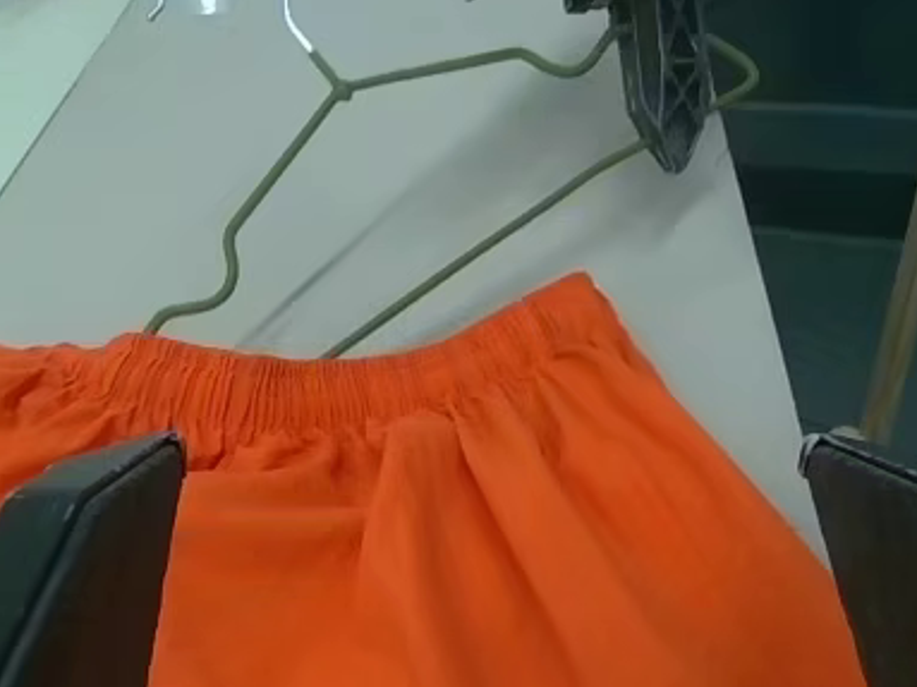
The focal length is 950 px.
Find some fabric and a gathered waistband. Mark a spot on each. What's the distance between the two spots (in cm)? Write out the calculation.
Fabric: at (506, 669), depth ≈ 25.6 cm
Gathered waistband: at (185, 386), depth ≈ 33.8 cm
Difference in the image plane ≈ 13.2 cm
Depth difference = 33.8 - 25.6 = 8.2 cm
Total distance = sqrt(difference in the image plane^2 + depth difference^2) = sqrt(13.2^2 + 8.2^2) = 15.5 cm
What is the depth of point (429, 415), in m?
0.317
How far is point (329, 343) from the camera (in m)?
0.387
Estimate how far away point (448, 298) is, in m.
0.392
